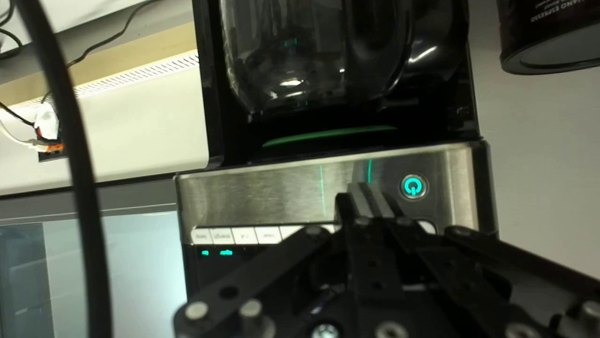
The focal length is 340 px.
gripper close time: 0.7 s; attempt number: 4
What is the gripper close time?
0.7 s

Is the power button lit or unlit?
The power button is lit.

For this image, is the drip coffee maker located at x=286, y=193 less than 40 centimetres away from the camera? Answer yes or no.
yes

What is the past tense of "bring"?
Brought

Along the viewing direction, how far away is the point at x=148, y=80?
Maybe 74.0 centimetres.

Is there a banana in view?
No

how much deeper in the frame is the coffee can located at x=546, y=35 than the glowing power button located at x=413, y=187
Looks like 7.9 centimetres.

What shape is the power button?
Round

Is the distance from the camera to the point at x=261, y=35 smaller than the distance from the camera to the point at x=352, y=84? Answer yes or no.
no

